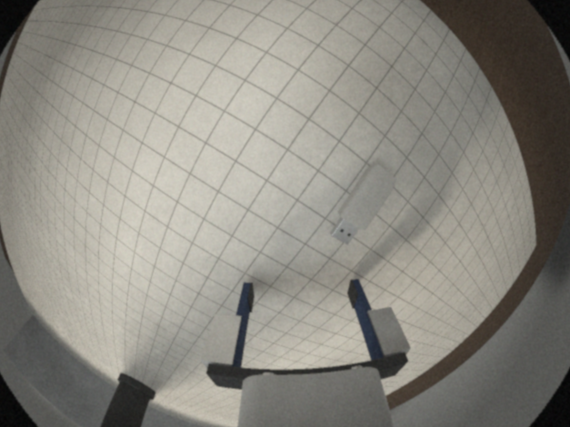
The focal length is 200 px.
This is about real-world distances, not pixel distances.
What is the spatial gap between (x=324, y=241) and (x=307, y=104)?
7.6 centimetres

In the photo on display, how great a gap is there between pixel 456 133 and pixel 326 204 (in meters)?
0.105

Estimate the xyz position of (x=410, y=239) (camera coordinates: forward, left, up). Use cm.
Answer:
(11.8, -8.5, -1.7)

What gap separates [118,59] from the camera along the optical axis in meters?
0.071

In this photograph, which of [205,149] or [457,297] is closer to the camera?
[205,149]

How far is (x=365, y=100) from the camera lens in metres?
0.089

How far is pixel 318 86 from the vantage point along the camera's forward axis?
8.7 centimetres

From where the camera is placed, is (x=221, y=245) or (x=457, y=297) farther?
(x=457, y=297)

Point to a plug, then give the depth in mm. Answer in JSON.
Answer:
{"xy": [363, 203], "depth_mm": 99}

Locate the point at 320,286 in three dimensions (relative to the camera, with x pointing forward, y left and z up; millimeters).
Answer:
(128, -24, -49)

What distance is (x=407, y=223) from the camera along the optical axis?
114 mm

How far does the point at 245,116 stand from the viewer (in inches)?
3.62

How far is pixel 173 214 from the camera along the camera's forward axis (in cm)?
10.9

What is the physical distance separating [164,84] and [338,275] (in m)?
0.159

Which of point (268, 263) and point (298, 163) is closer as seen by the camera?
point (298, 163)

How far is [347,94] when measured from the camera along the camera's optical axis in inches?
3.47

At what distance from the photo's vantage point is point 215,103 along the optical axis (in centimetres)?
8.9

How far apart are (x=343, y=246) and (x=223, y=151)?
0.087 meters
